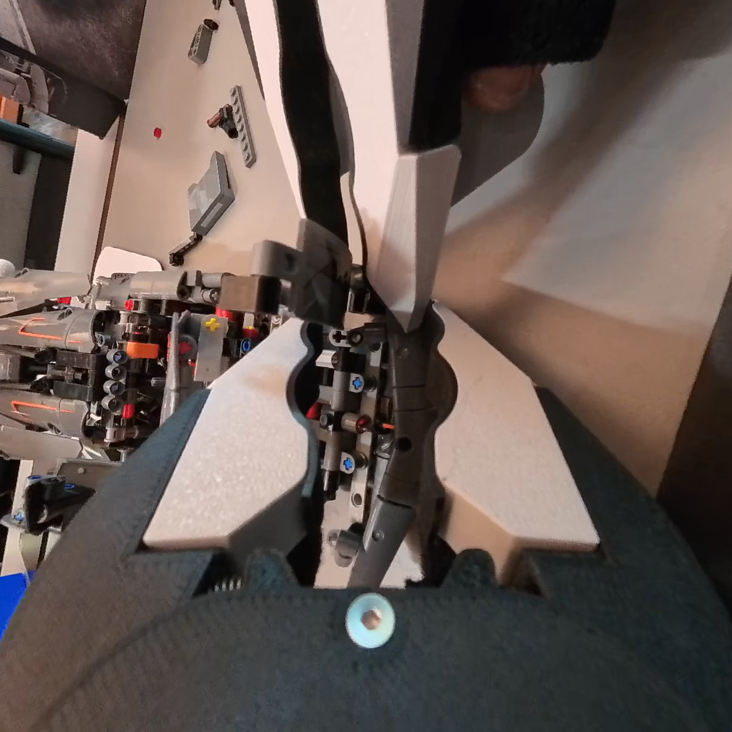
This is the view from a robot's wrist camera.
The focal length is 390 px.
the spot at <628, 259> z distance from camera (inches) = 4
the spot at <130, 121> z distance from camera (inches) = 15
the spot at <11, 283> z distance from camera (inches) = 10
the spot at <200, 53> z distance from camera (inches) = 11
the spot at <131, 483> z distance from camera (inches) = 3
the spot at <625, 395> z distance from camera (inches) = 4
